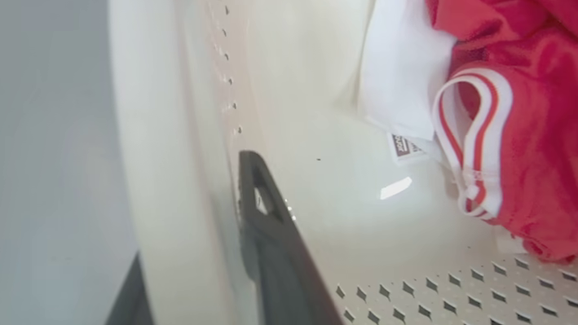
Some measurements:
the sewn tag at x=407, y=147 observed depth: 21.6 centimetres
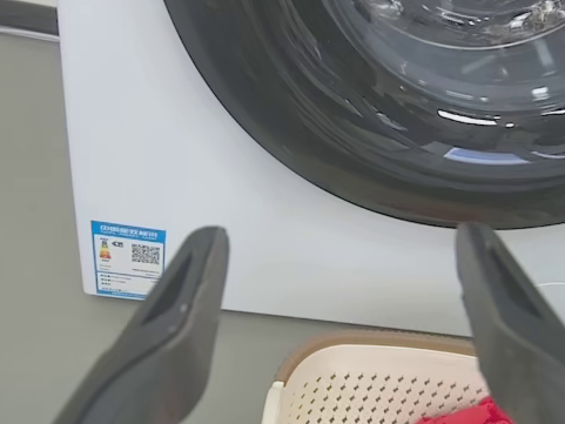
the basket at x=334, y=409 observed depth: 54.3 centimetres
